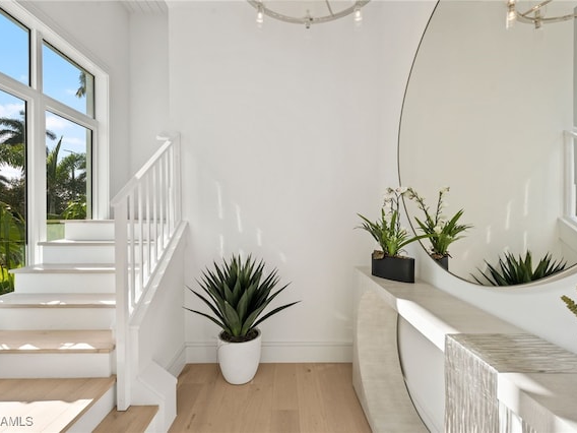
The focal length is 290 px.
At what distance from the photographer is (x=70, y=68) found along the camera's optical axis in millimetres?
2856

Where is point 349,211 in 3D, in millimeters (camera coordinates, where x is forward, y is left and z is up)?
(2410, -513, 39)

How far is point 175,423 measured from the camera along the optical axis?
5.43 ft

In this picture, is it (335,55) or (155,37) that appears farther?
(155,37)

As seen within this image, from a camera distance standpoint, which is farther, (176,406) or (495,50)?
(176,406)

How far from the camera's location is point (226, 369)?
2.02 metres

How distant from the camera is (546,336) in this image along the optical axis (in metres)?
0.88

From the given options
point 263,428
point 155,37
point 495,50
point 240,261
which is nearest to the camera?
point 495,50

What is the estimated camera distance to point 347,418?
5.62 ft

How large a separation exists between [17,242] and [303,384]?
2.46m

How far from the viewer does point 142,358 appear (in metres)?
1.68

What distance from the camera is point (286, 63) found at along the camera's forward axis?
239cm

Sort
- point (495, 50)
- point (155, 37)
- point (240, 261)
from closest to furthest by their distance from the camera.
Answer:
point (495, 50)
point (240, 261)
point (155, 37)

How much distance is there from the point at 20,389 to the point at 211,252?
1318mm

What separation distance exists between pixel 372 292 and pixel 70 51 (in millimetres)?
3473

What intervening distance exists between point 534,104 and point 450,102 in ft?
1.41

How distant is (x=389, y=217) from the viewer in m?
2.18

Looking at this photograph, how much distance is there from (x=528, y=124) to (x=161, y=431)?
2107mm

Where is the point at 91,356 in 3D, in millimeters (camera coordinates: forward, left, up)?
(1587, 1083, -769)

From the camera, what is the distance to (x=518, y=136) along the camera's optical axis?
0.92 meters

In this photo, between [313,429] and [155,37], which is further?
[155,37]

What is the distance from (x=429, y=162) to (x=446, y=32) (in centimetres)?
58

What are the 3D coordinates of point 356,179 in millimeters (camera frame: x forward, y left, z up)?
(2408, -564, 309)
